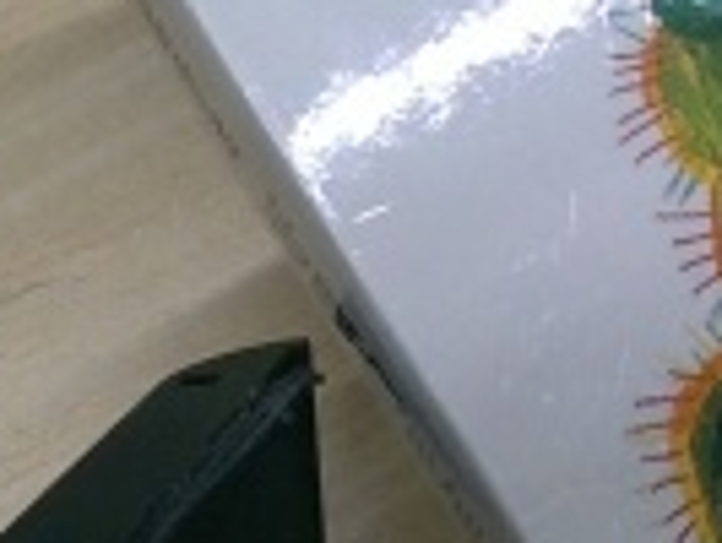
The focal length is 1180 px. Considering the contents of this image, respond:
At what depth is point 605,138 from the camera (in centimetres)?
8.1

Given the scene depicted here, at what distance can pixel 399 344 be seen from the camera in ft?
0.273

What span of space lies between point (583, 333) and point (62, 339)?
74 mm

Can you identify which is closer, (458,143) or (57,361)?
(458,143)

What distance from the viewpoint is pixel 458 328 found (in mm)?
79

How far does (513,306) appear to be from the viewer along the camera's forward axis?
0.255 ft

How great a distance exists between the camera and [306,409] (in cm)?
9.0

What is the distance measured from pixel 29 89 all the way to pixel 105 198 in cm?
2.0

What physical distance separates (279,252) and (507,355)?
0.066 metres

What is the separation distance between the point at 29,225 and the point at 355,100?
0.245 ft

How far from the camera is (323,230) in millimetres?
84

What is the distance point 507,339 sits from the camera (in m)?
0.077

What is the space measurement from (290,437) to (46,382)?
5.4 cm

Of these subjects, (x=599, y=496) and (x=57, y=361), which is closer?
(x=599, y=496)

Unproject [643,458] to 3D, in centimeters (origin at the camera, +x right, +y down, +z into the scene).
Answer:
(2.0, 1.3, 8.1)

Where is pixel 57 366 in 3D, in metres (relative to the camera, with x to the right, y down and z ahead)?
(-0.031, 0.010, 0.135)

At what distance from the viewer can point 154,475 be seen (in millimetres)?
75

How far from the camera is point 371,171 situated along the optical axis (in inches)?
3.14

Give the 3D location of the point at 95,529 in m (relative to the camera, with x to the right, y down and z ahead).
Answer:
(-0.014, 0.014, 0.069)
